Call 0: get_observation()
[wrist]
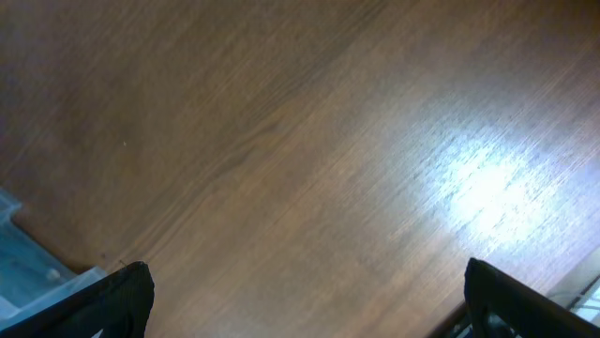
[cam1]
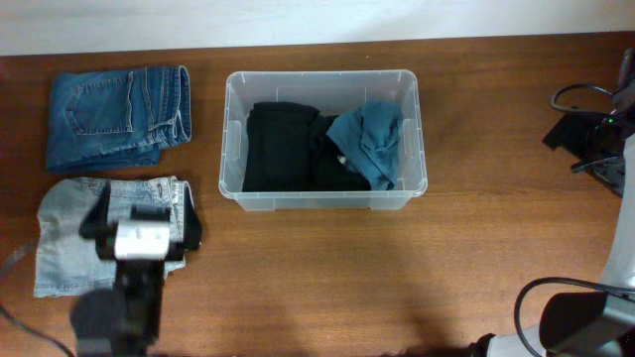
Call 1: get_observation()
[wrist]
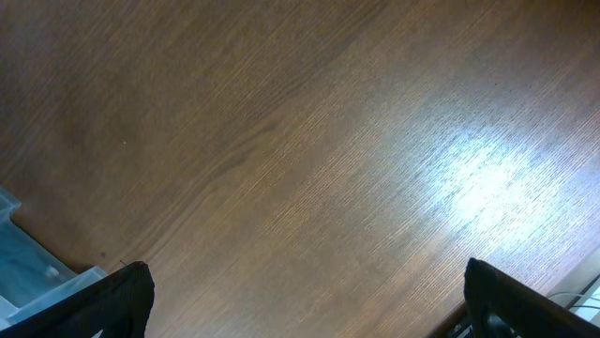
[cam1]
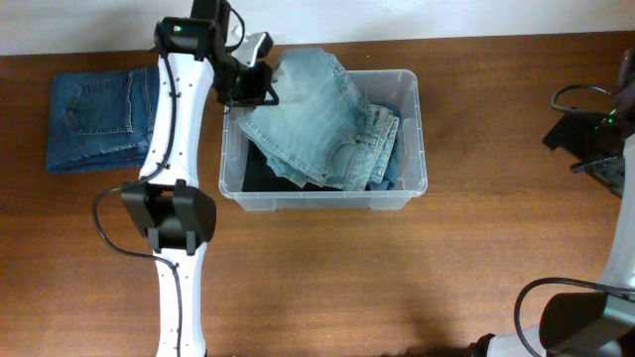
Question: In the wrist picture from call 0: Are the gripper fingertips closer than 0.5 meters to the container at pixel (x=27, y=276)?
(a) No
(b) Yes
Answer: (b) Yes

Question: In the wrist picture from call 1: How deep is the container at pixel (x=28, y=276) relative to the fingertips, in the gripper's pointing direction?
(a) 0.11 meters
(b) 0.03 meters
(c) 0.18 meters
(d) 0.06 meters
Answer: (c) 0.18 meters

